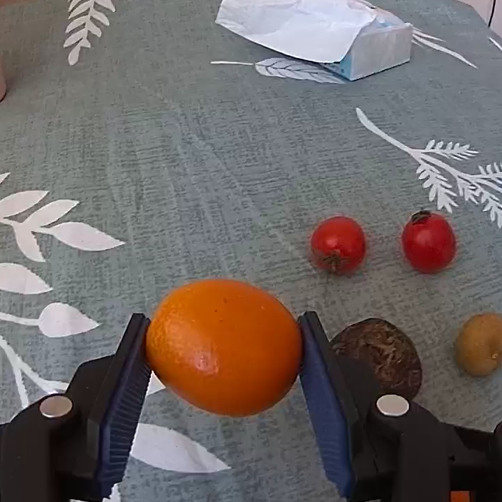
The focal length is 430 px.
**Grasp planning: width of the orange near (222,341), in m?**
Approximately 0.040 m.

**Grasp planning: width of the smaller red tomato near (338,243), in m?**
Approximately 0.027 m.

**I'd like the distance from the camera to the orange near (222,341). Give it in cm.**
Approximately 10.0 cm.

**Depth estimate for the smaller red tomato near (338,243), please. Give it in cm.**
Approximately 19.3 cm.

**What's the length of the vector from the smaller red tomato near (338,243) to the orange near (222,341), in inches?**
Approximately 4.3 in.

